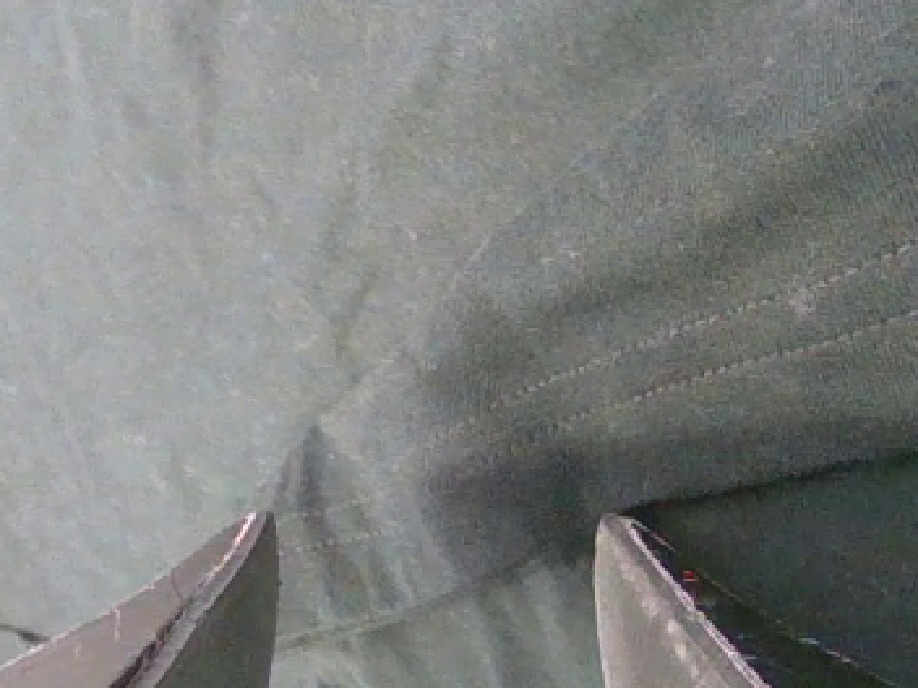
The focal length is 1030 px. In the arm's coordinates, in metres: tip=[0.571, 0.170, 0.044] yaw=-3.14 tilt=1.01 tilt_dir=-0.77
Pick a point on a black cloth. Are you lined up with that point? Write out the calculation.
Black cloth: pixel (507, 162)
Where the gripper would land if lowered straight down: (528, 514)
Error right in the picture: about -0.008 m
Error up in the picture: about 0.053 m
Picture right, in the arm's axes = (cos(yaw), sin(yaw)) = (cos(-3.14), sin(-3.14)) = (-1.000, -0.002)
Picture up, in the arm's axes = (-sin(yaw), cos(yaw)) = (0.002, -1.000)
Move = error right * picture right + error up * picture up = -0.008 * (-1.000, -0.002) + 0.053 * (0.002, -1.000) = (0.008, -0.053) m
Goal = tip + move = (0.571, 0.170) + (0.008, -0.053) = (0.579, 0.117) m
Distance to move = sqrt(0.008^2 + (-0.053)^2) = 0.054 m
Lined up (within 0.02 m)? 0.054 >= 0.02, so no
